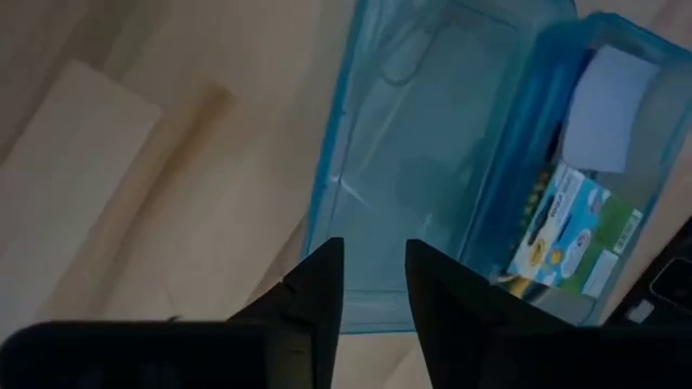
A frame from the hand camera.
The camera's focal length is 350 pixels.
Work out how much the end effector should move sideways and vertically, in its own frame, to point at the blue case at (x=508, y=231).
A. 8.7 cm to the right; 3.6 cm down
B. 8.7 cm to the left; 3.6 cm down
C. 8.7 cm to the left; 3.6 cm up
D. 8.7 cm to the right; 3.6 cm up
A.
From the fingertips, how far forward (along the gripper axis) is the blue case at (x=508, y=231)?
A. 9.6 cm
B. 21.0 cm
A.
